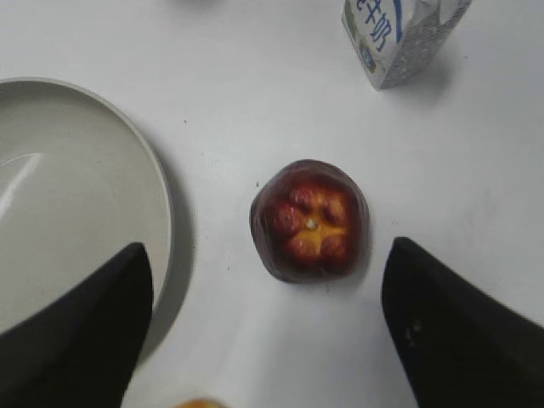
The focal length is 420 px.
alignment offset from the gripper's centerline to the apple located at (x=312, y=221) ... right by 2 cm, then down by 2 cm
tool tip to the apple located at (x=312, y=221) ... 8 cm
